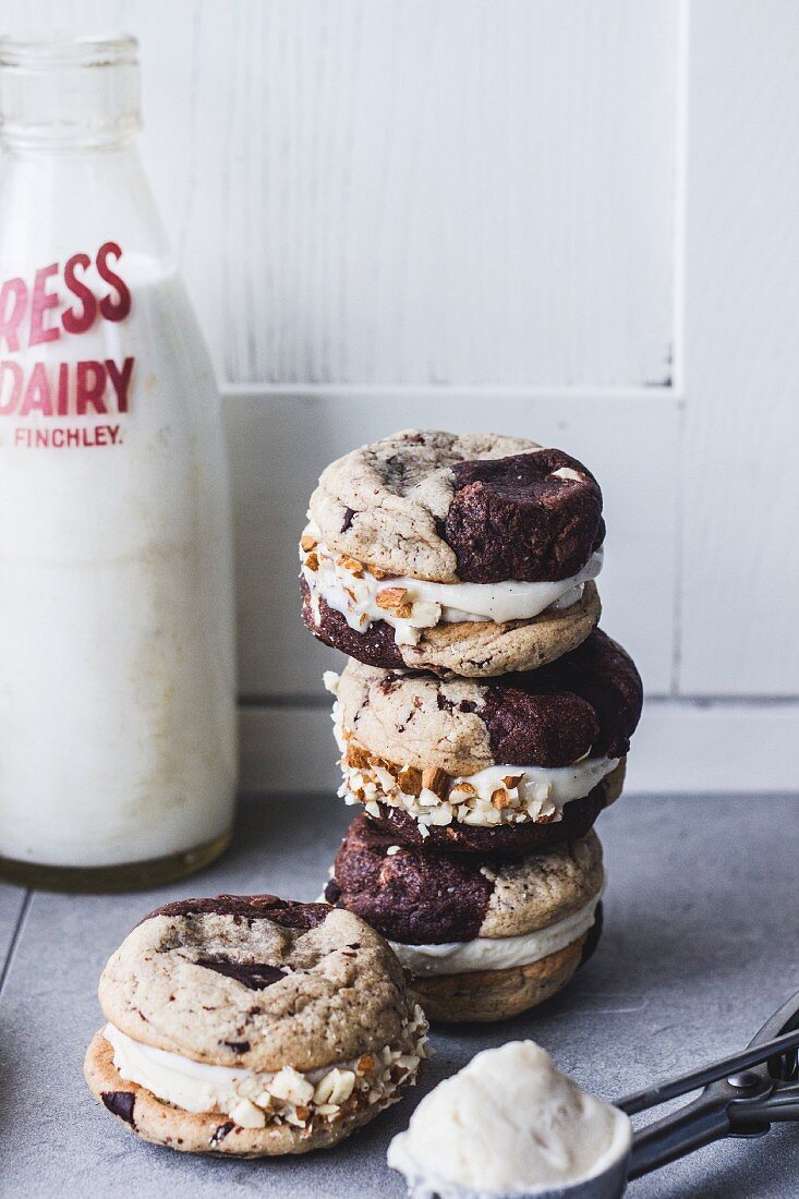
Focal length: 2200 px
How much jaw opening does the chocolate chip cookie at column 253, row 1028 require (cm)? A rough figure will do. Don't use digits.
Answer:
eight centimetres
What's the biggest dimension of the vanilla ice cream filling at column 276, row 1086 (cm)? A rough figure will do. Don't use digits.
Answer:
seven centimetres
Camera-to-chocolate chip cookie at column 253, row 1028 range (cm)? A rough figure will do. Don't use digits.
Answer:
forty-nine centimetres
